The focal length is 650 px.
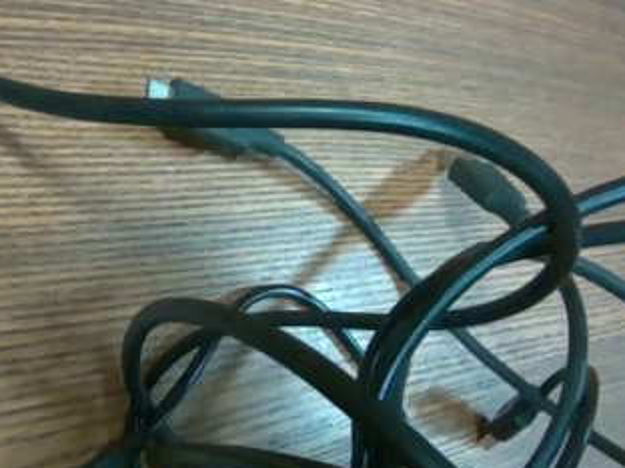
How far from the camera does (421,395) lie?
0.695 ft

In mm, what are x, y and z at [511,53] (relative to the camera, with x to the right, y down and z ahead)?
(75, -70, 273)

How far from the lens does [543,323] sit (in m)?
0.262

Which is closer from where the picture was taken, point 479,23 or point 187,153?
point 187,153

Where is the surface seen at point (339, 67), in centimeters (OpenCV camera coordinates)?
(0.7, -5.1, 20.8)

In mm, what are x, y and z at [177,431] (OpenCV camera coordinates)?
(-33, 48, 152)

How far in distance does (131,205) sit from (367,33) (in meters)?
0.106

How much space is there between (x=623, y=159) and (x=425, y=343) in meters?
0.164

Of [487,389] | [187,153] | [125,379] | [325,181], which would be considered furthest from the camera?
[487,389]

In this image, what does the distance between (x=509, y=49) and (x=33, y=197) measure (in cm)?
20.2

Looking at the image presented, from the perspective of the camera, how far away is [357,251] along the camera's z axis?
0.662 feet

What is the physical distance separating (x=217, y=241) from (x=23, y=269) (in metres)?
0.052

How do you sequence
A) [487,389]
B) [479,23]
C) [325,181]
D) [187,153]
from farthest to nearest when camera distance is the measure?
1. [479,23]
2. [487,389]
3. [325,181]
4. [187,153]

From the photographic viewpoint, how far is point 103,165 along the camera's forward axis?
0.490ft

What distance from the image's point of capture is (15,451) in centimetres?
12.6

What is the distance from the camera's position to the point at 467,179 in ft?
0.770

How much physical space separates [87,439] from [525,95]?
21.6cm

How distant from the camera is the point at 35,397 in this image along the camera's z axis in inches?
5.13

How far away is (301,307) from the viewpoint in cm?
18.5

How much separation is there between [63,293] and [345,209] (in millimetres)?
91

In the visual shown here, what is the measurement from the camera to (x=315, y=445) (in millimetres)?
180

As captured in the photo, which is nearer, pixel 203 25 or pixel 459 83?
pixel 203 25

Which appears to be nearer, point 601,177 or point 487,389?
point 487,389
